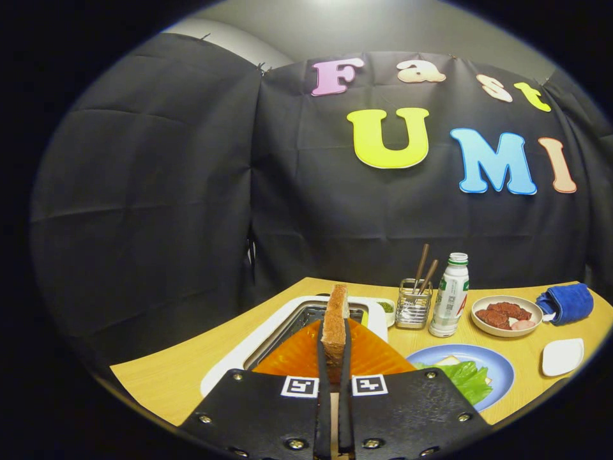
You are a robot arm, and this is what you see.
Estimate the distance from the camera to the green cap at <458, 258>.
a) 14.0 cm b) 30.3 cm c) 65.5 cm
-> b
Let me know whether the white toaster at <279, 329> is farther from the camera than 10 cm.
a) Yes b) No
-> a
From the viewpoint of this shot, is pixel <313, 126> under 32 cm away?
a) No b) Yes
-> a
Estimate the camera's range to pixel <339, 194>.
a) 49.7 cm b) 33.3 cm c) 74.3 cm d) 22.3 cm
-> c
